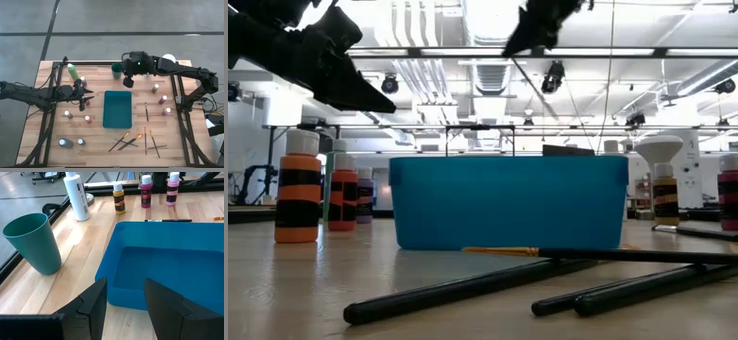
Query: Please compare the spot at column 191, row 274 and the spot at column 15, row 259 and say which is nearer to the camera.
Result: spot at column 191, row 274
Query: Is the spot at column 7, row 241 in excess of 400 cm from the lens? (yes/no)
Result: No
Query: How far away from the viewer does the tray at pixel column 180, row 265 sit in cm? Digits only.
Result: 32.2
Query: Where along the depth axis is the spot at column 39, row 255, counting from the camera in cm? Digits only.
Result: 31.1
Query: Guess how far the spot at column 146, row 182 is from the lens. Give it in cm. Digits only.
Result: 47.7
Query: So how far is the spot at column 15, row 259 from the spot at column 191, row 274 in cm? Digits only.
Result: 42.5
